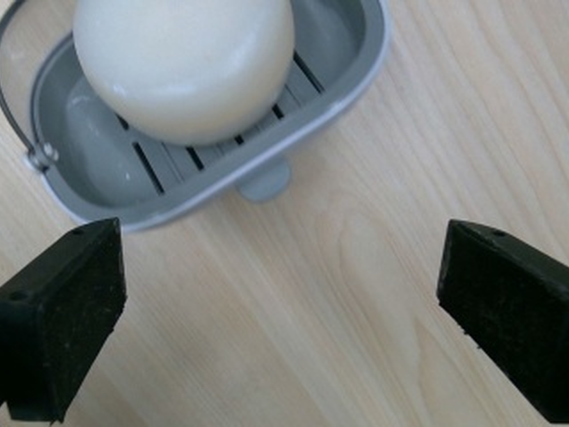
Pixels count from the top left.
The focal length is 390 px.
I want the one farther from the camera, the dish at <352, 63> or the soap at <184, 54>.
The dish is farther.
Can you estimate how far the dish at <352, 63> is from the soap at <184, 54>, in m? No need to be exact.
Approximately 0.08 metres.
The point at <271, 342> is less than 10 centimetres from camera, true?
Nope
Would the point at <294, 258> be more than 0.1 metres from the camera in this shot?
Yep
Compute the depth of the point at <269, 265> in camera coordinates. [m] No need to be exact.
It's about 0.19 metres away.
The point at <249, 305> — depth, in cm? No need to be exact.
It's roughly 20 centimetres from the lens.
